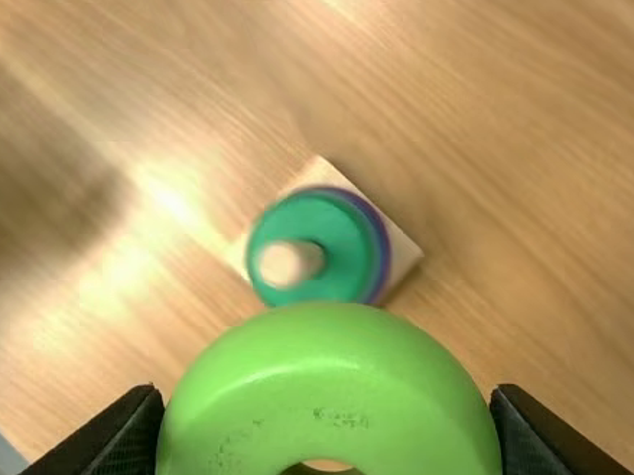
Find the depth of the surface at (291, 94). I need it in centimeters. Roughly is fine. The surface at (291, 94) sits about 35cm away.
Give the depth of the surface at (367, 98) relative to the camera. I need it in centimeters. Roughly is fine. 35cm.
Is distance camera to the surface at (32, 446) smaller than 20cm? Nope
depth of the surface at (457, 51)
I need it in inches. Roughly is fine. About 14in.
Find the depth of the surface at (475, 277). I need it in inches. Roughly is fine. Roughly 13in from the viewpoint.
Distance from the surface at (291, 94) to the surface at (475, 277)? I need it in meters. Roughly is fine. ~0.16m
